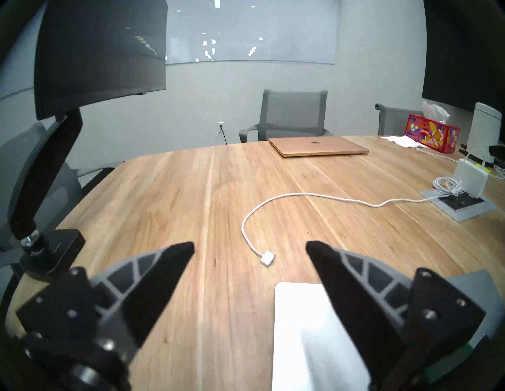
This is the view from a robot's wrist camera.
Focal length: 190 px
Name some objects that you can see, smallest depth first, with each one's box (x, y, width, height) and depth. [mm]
- rose gold laptop: [269, 136, 100, 21]; 638 mm
- white paper sheet: [382, 135, 46, 13]; 776 mm
- gray mesh office chair: [375, 104, 49, 32]; 909 mm
- gray mesh office chair: [239, 89, 94, 54]; 1356 mm

